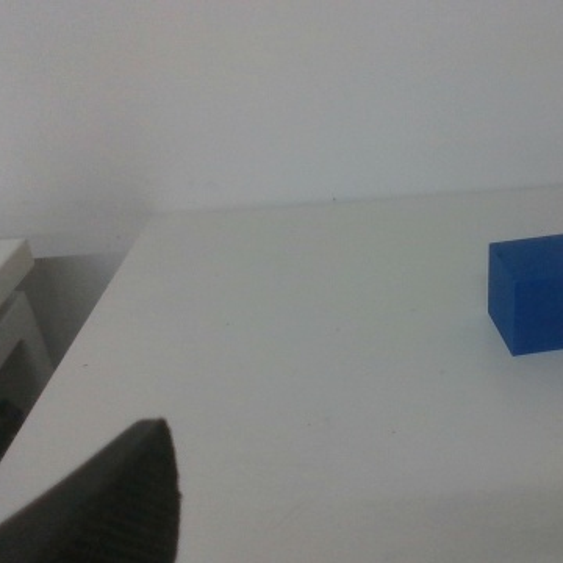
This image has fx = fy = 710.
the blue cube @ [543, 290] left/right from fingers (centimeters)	9 right
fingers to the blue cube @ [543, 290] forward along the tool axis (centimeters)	27
